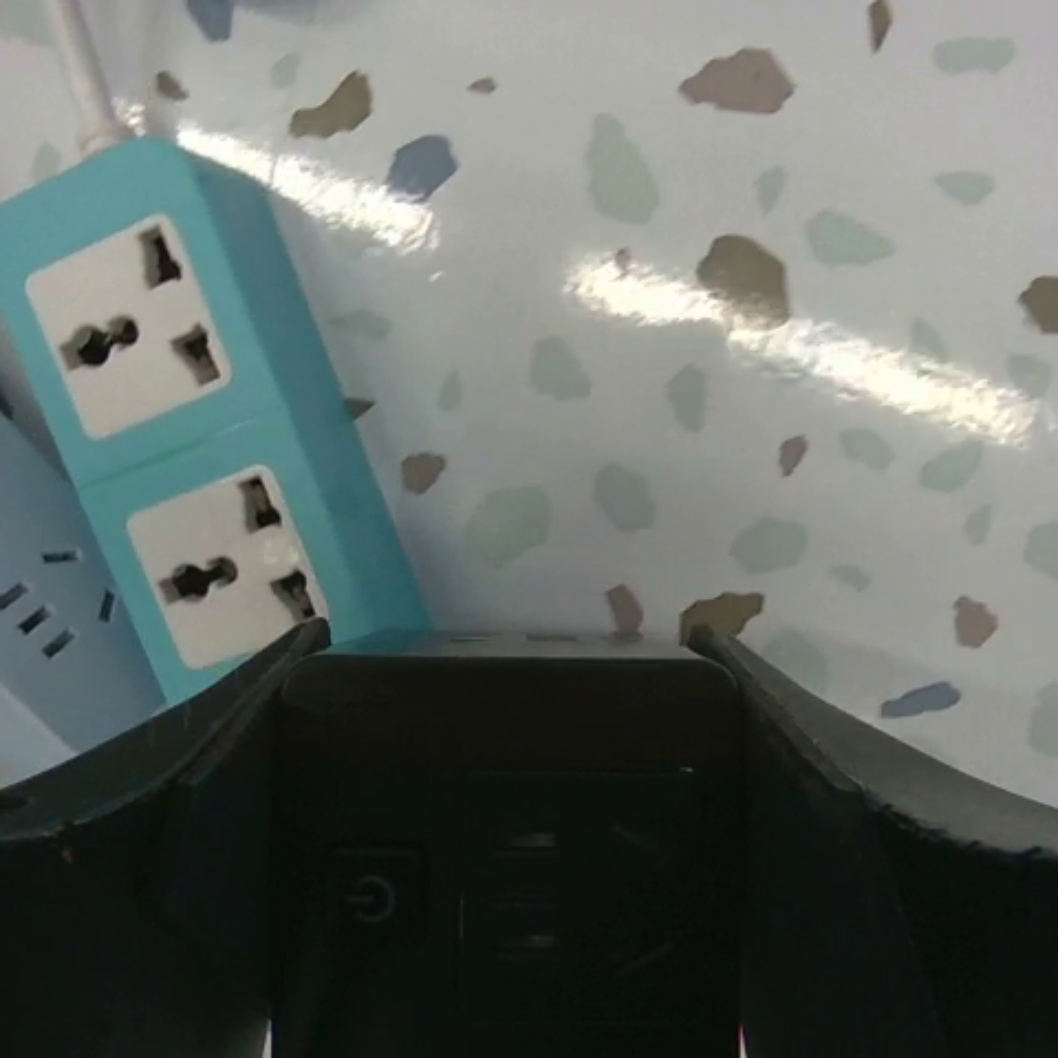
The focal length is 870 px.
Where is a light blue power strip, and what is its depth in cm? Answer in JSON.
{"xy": [142, 276], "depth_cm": 16.1}
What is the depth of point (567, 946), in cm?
10.5
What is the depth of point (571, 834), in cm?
10.5
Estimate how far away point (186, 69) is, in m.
0.183
